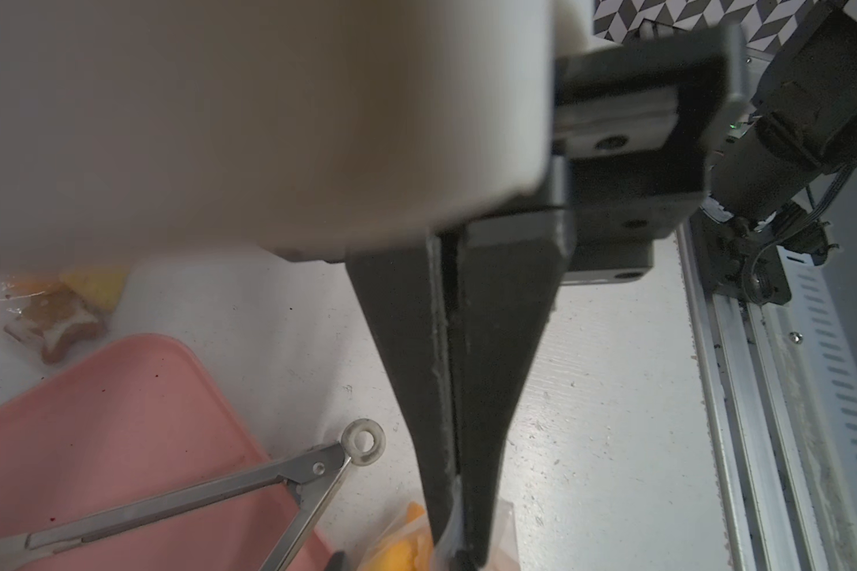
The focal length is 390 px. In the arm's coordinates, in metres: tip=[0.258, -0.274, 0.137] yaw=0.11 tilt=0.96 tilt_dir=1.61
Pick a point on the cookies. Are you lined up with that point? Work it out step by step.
Cookies: pixel (397, 568)
Going straight down, the gripper lands at: (357, 555)
Offset right in the image: about 0.018 m
Offset up in the image: about -0.005 m
Image right, in the arm's axes = (cos(yaw), sin(yaw)) = (cos(0.11), sin(0.11)) = (0.994, 0.110)
Image up, in the arm's axes = (-sin(yaw), cos(yaw)) = (-0.110, 0.994)
Move = offset right * image right + offset up * image up = 0.018 * (0.994, 0.110) + (-0.005) * (-0.110, 0.994) = (0.018, -0.003) m
Target = tip + move = (0.258, -0.274) + (0.018, -0.003) = (0.276, -0.277) m
Length of the move = sqrt(0.018^2 + (-0.003)^2) = 0.018 m
Lined up (within 0.02 m)? 0.018 < 0.02, so yes
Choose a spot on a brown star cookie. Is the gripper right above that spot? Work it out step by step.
Brown star cookie: pixel (62, 322)
Going straight down, the gripper lands at: (357, 555)
Offset right in the image: about -0.174 m
Offset up in the image: about 0.112 m
Image right, in the arm's axes = (cos(yaw), sin(yaw)) = (cos(0.11), sin(0.11)) = (0.994, 0.110)
Image up, in the arm's axes = (-sin(yaw), cos(yaw)) = (-0.110, 0.994)
Move = offset right * image right + offset up * image up = -0.174 * (0.994, 0.110) + 0.112 * (-0.110, 0.994) = (-0.185, 0.092) m
Target = tip + move = (0.258, -0.274) + (-0.185, 0.092) = (0.073, -0.182) m
Length of the move = sqrt((-0.185)^2 + 0.092^2) = 0.207 m
Lined up (within 0.02 m)? 0.207 >= 0.02, so no
